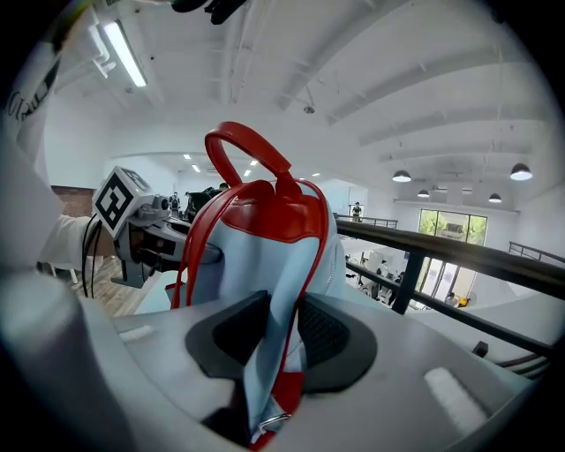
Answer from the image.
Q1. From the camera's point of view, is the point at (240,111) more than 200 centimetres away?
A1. yes

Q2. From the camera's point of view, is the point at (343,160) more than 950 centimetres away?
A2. no

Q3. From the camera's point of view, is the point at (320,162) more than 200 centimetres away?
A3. yes

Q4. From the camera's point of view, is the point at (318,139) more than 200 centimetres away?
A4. yes

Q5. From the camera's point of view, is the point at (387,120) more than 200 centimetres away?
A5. yes

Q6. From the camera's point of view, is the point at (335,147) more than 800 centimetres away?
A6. no

